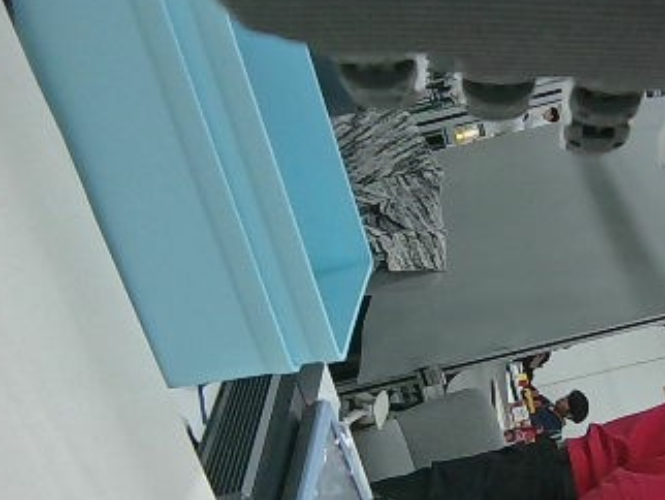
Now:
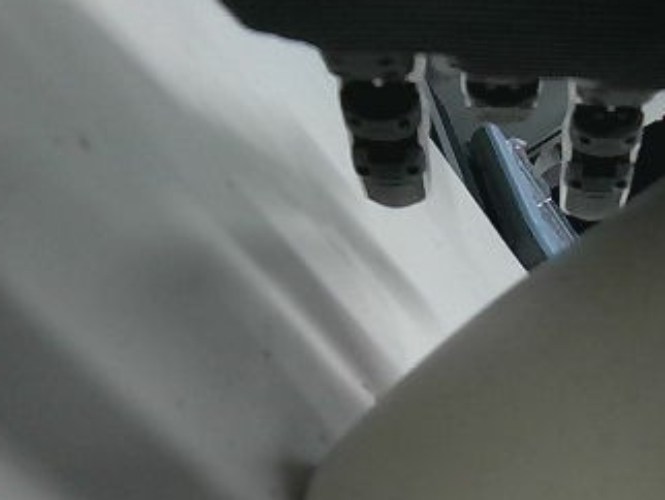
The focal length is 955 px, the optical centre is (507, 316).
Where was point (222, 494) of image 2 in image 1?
out of view
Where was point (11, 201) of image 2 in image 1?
out of view
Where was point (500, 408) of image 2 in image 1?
out of view
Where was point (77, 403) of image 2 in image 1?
out of view
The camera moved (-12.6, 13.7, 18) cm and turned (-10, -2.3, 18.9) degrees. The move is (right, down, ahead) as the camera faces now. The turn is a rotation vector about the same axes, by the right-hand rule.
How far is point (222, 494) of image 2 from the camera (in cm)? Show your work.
Match in image 1: out of view, so can't triangulate
Depth by eye ≈ 13.6 cm
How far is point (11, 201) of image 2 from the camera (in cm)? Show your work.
Match in image 1: out of view, so can't triangulate
Depth by eye ≈ 12.9 cm
